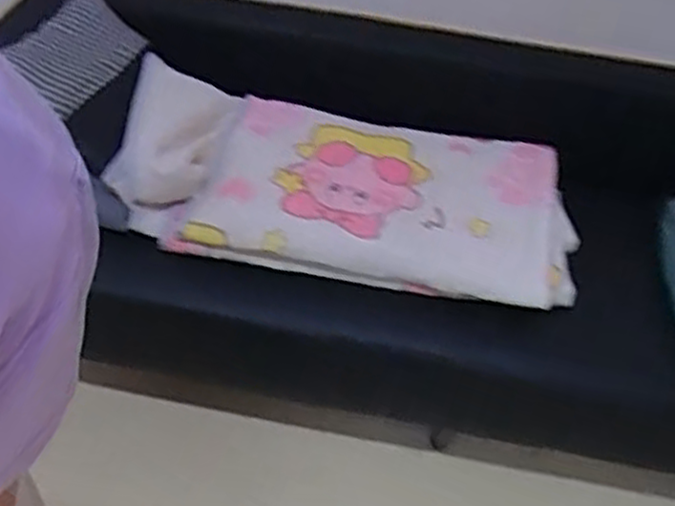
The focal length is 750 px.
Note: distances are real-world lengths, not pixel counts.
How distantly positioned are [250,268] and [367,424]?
0.433 meters

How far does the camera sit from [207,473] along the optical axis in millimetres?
1364

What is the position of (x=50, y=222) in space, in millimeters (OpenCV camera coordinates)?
(-85, -9, 221)

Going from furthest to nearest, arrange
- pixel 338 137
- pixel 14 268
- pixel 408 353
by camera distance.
1. pixel 338 137
2. pixel 408 353
3. pixel 14 268

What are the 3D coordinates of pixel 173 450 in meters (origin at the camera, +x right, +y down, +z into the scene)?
(-0.304, 0.364, 1.385)

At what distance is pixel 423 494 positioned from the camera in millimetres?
1385

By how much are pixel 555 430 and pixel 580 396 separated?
0.084 meters

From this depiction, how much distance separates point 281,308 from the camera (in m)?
1.212

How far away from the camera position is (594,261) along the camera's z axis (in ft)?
4.024

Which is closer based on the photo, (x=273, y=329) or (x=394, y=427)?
(x=273, y=329)

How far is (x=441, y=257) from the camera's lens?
1.193 metres

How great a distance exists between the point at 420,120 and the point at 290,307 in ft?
1.655

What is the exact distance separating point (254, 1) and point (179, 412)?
0.860 meters

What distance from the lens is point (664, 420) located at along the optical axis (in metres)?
1.158

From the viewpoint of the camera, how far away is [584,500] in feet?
4.643

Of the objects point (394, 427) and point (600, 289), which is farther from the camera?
point (394, 427)

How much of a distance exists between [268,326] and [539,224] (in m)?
0.474

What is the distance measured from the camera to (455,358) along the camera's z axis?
1.188 metres

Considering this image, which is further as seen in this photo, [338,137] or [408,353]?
[338,137]

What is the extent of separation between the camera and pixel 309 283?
4.017ft

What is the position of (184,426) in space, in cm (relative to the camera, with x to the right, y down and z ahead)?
(-29.0, 32.9, 142.3)

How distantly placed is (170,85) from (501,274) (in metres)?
0.661

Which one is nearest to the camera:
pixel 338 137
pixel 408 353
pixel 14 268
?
pixel 14 268
